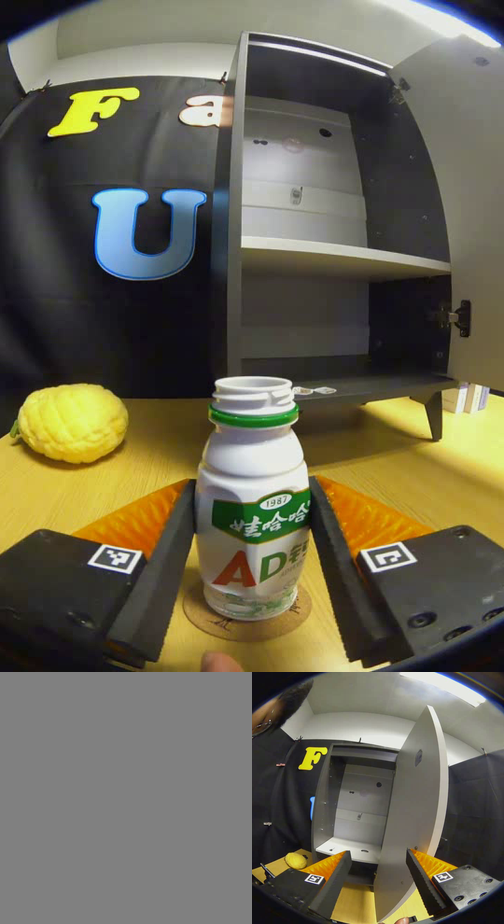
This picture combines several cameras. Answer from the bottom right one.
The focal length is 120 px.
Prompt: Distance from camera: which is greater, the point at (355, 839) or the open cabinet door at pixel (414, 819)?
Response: The point at (355, 839)

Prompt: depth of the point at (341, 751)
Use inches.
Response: Around 25.0 in

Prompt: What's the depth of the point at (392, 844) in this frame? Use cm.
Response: Around 34.8 cm

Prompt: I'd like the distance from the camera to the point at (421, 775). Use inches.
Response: Around 8.8 in

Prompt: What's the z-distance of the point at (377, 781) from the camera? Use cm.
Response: Around 101.8 cm

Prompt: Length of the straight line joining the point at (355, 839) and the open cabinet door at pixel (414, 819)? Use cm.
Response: Around 85.3 cm

